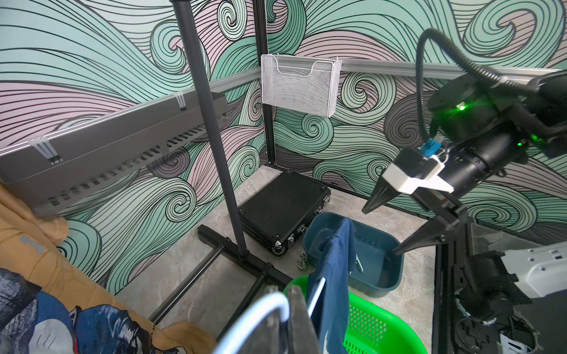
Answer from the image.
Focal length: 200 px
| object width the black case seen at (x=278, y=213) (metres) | 0.204 |
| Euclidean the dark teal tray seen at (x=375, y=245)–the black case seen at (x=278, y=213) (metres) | 0.297 |
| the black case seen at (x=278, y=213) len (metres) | 0.289 |
